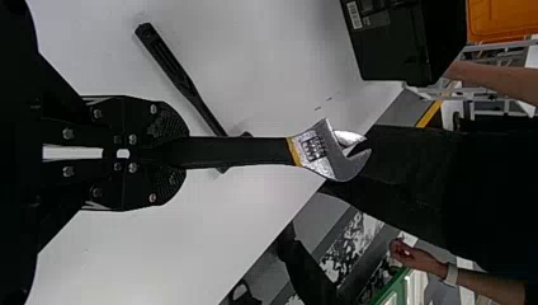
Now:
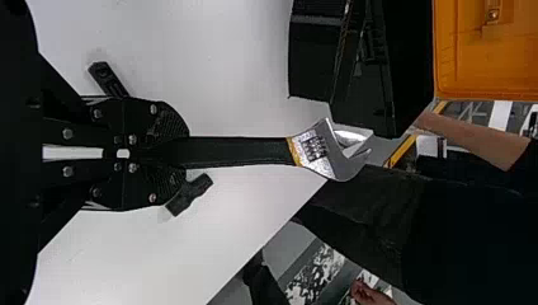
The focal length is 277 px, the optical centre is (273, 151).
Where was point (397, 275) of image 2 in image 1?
[437, 230]
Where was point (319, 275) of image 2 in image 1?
[350, 248]
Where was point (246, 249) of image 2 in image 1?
[289, 207]
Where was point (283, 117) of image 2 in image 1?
[313, 75]
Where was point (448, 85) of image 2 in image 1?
[482, 27]
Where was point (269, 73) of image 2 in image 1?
[297, 30]
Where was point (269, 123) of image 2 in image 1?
[301, 82]
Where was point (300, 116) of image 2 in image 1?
[329, 73]
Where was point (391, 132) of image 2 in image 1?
[426, 78]
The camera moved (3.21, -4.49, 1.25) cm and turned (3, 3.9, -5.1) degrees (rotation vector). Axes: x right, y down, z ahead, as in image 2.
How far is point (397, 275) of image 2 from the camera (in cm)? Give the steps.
In image 1: (437, 230)
Lens distortion: small
Without the rotation = (437, 230) rotated by (-3, -3.9, 5.1) degrees = (407, 256)
Disparity in y = 256 - 275 = -19 px
Pixels from centre = 256 - 151 = 105 px
Depth = (focal length * move down - pixels from centre * move ahead) / disparity = (277 * (-4.49) - 105 * 1.25) / (-19) = (-1243.73 - 131.25) / (-19) = -1374.98 / (-19) = 72.4 cm
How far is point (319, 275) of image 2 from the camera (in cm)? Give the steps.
In image 1: (350, 248)
Lens distortion: small
Without the rotation = (350, 248) rotated by (-3, -3.9, 5.1) degrees = (322, 269)
Disparity in y = 269 - 275 = -6 px, too small to triangulate
Estimated depth ~ 207.1 cm
